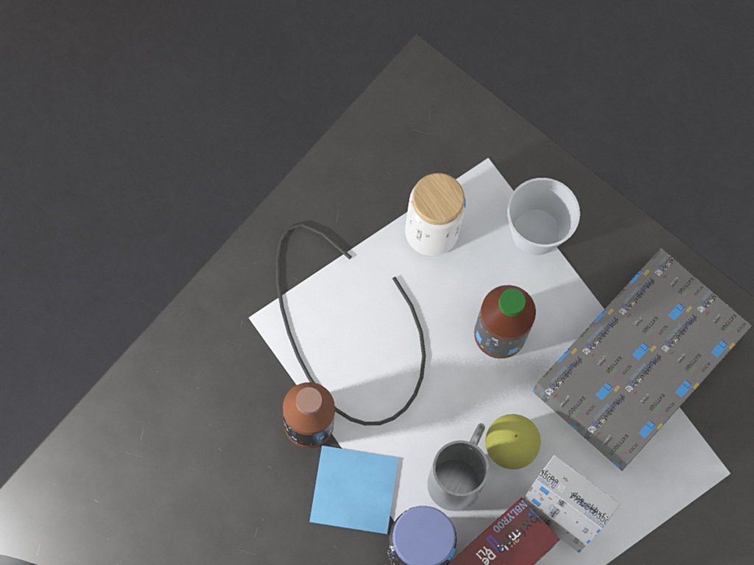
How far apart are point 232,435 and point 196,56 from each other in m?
1.32

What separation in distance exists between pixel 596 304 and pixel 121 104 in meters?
1.35

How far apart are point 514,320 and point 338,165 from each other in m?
0.34

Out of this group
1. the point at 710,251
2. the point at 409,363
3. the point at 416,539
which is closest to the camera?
the point at 416,539

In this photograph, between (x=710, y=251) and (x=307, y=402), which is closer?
(x=307, y=402)

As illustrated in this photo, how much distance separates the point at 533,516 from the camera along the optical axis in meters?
2.17

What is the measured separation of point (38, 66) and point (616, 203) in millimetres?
1429

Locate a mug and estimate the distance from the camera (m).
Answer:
(459, 473), 2.250 m

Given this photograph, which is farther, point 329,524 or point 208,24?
point 208,24

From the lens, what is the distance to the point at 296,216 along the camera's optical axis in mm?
2343

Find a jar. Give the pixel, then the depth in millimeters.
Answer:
(422, 538), 2126 millimeters

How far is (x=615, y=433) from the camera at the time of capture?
2.23 m

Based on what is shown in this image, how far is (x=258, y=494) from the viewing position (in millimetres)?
2241

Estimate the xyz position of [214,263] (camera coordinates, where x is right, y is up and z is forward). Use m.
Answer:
(-0.204, 0.025, 2.322)

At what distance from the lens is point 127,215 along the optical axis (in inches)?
131.07

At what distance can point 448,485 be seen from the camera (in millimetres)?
2245

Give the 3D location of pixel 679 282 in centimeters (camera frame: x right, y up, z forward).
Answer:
(37.5, 0.0, 228.3)

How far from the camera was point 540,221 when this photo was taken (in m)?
2.35

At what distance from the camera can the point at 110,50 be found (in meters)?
3.42
